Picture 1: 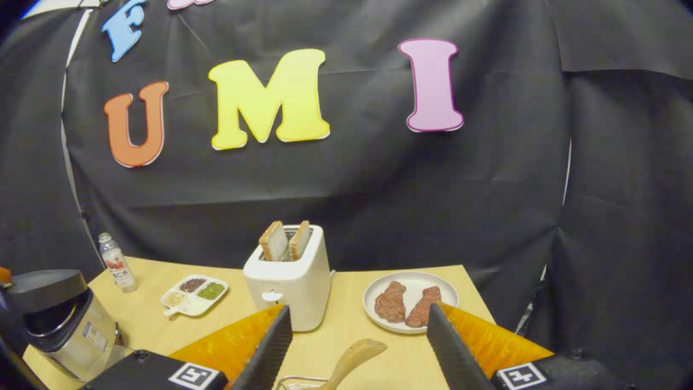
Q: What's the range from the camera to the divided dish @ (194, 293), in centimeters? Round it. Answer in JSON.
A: {"result_cm": 58}
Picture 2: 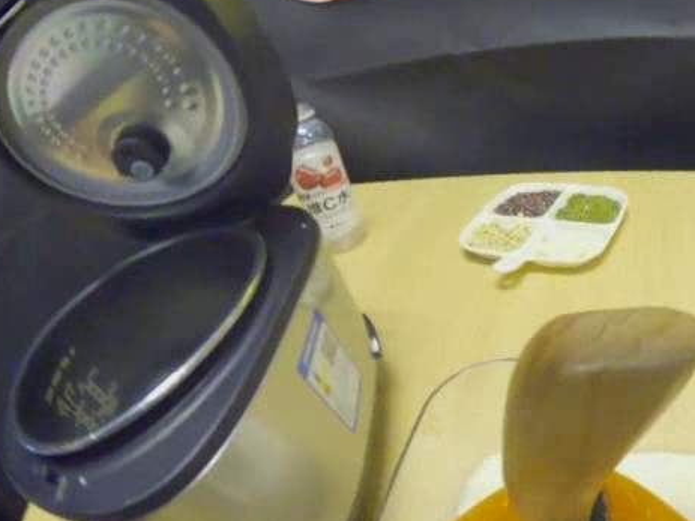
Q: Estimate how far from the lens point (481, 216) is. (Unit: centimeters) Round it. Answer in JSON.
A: {"result_cm": 54}
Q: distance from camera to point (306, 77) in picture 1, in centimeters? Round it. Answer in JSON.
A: {"result_cm": 71}
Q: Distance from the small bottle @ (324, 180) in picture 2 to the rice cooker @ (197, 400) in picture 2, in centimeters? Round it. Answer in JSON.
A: {"result_cm": 39}
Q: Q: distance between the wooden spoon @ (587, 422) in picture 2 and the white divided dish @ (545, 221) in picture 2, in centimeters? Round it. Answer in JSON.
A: {"result_cm": 45}
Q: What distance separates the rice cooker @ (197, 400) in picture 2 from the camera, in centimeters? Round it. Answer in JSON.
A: {"result_cm": 18}
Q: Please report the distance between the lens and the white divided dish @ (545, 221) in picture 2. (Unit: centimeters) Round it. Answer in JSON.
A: {"result_cm": 48}
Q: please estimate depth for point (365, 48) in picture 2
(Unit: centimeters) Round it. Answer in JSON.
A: {"result_cm": 70}
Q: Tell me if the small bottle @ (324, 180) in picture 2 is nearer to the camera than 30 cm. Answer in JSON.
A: {"result": false}
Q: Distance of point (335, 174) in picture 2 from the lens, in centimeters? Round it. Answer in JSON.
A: {"result_cm": 55}
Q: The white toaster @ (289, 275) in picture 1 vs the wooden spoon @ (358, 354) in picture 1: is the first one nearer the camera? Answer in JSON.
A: {"result": false}
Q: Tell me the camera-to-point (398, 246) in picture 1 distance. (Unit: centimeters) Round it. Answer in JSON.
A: {"result_cm": 80}
